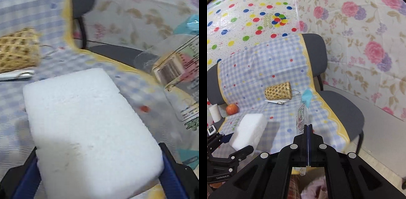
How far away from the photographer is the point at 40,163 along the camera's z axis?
0.319ft

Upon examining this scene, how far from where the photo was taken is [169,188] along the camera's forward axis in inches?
3.40

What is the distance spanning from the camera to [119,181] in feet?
0.301

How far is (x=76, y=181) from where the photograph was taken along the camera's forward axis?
0.090 meters

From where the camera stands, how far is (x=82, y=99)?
13.3 cm

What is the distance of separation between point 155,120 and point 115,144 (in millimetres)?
187

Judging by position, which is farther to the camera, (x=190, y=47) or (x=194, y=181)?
(x=190, y=47)

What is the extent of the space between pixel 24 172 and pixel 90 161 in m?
0.035

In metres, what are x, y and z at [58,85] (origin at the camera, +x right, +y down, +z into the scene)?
(-0.031, -0.010, 0.142)

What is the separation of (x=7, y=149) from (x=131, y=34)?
55.2cm

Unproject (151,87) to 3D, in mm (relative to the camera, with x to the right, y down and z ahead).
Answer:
(96, -23, 351)

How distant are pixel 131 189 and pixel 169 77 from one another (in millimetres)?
146

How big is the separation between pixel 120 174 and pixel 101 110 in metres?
0.045

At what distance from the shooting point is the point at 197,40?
177 mm

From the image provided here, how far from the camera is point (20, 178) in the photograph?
8.2 cm

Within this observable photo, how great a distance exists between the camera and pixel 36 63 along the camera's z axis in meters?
0.400

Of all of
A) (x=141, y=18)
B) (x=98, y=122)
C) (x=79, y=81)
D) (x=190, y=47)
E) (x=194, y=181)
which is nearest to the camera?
(x=194, y=181)

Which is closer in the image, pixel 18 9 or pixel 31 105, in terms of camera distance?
pixel 31 105

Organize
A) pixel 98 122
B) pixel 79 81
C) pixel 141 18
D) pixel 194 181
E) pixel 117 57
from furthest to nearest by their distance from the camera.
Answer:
1. pixel 141 18
2. pixel 117 57
3. pixel 79 81
4. pixel 98 122
5. pixel 194 181

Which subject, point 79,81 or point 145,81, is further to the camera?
point 145,81

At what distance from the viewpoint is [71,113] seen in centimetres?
12.3

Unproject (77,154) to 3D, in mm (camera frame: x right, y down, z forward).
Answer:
(-12, 30, 102)

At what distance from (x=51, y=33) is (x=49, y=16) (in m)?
0.048
